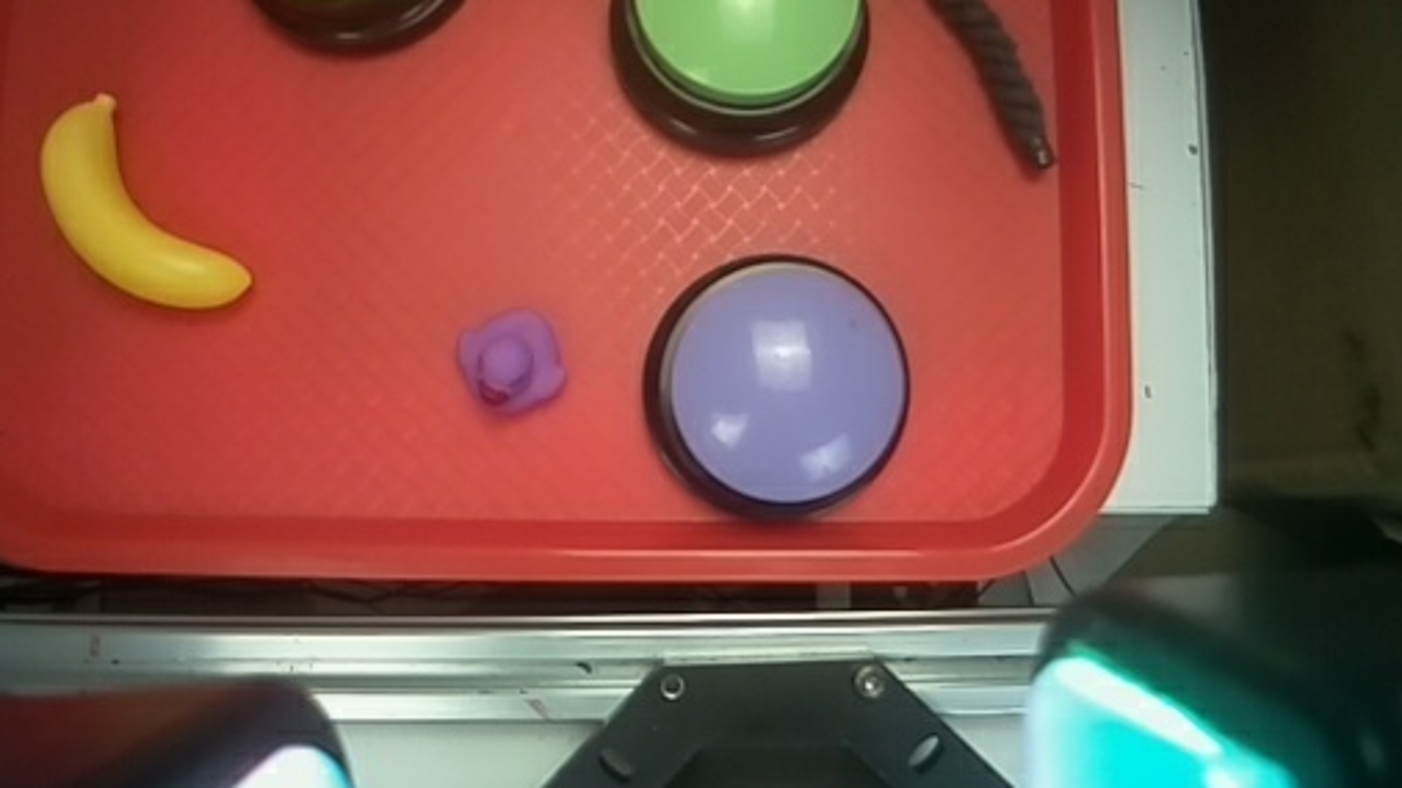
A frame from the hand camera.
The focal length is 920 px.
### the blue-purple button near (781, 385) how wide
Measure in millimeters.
75 millimeters

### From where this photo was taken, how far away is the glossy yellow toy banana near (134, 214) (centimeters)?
29.3 centimeters from the camera.

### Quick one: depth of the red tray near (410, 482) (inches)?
It's roughly 11.8 inches from the lens.

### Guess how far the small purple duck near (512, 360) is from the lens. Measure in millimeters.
Its depth is about 289 millimeters.

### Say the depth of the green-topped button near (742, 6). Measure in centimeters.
Roughly 28.2 centimeters from the viewpoint.

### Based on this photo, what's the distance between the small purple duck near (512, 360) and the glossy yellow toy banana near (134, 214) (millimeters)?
It comes to 137 millimeters.

